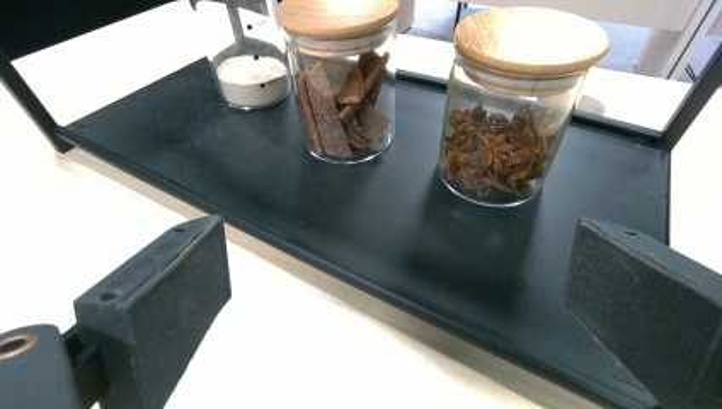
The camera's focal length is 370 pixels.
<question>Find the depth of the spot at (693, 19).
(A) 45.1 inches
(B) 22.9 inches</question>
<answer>A</answer>
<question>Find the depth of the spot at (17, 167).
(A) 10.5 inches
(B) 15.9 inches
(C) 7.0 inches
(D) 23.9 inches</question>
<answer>A</answer>
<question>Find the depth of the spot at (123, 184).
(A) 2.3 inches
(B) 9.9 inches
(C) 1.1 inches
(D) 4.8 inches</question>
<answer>B</answer>
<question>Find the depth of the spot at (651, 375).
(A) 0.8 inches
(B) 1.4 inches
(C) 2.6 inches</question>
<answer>C</answer>
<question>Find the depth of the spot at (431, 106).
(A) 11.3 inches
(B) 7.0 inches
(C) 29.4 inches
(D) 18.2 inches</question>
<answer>A</answer>
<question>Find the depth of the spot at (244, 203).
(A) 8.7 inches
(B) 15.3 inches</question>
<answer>A</answer>
